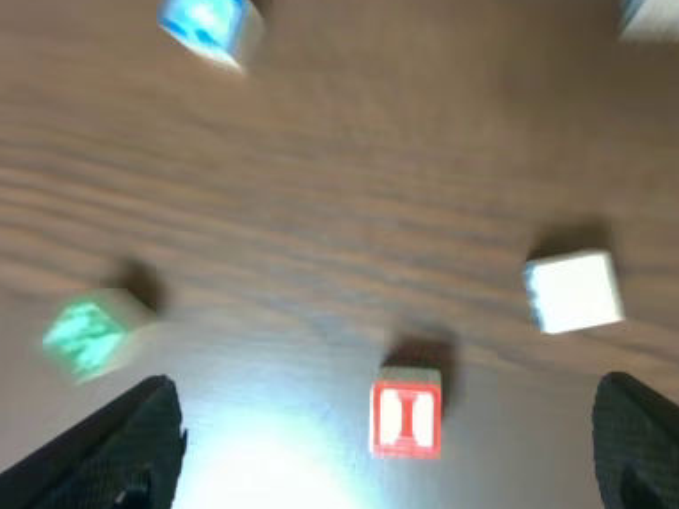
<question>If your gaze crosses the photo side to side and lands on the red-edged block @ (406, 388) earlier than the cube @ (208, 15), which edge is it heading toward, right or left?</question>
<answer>Left.</answer>
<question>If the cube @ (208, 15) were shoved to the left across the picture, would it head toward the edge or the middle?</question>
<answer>The edge.</answer>
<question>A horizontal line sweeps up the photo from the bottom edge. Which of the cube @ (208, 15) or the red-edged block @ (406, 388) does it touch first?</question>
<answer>The red-edged block.</answer>
